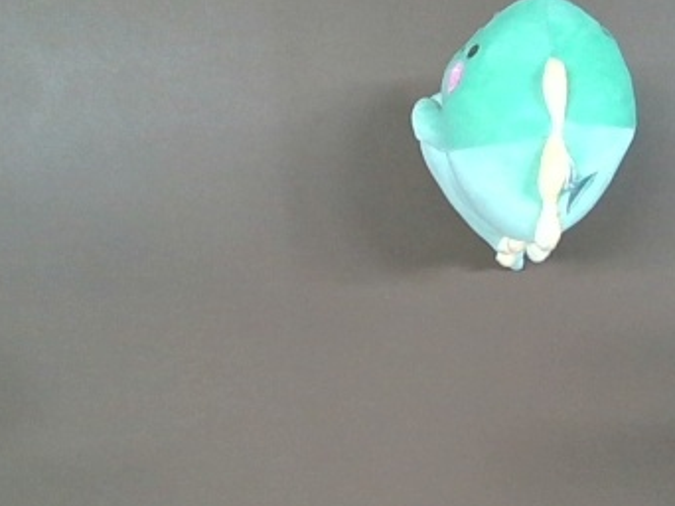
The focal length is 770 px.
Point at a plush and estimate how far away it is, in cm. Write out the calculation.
Pixel: (524, 135)
Edge pixels: (457, 51), (601, 195)
Size in pixels = √((601 − 457)² + (195 − 51)²) = 204 px
Real size ≈ 10.9 cm
Depth = focal length × real size / size in pixels = 770 × 10.9 / 204 = 41.1 cm
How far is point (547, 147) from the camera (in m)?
0.382
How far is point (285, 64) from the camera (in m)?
0.547
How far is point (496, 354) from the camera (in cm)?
58.3
